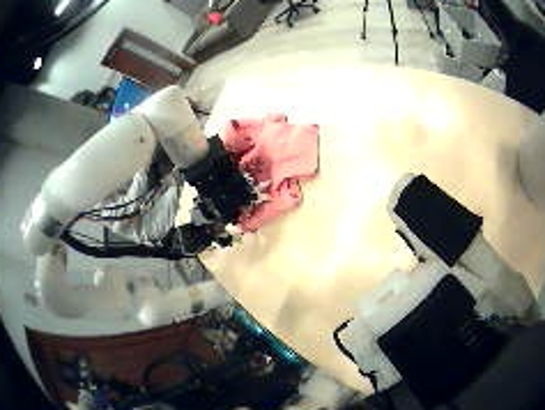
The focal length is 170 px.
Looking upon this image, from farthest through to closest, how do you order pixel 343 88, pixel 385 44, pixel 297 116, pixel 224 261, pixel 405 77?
pixel 385 44
pixel 224 261
pixel 297 116
pixel 343 88
pixel 405 77

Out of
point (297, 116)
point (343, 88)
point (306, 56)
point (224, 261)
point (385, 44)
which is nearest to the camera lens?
point (343, 88)

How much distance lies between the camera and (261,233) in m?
0.477

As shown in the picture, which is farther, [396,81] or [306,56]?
[306,56]

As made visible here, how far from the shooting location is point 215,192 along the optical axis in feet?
1.039

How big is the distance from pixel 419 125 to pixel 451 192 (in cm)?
14.9

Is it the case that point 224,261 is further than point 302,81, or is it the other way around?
point 224,261

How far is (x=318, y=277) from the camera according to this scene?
36.3 centimetres

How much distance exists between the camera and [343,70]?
1.183 ft

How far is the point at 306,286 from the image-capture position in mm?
378

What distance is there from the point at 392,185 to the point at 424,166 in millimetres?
75

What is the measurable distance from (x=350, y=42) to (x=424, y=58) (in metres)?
0.687

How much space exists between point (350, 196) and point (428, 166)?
0.557 feet

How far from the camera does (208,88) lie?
8.263ft

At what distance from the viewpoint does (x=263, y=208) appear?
1.499ft

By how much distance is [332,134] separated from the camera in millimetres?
372

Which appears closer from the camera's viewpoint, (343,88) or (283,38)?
(343,88)

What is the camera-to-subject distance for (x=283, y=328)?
0.403 meters

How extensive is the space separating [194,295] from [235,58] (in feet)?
10.122

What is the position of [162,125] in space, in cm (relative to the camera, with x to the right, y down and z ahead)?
(-17.3, -11.8, 22.8)

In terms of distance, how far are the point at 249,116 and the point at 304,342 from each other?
0.702m

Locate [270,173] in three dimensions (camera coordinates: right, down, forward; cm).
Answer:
(-0.7, -8.3, 46.2)

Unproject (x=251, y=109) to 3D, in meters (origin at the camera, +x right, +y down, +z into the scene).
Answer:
(-0.080, -0.336, 0.564)
